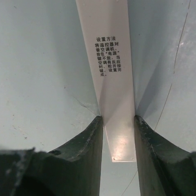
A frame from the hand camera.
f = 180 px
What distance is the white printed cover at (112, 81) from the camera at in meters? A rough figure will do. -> 0.12 metres
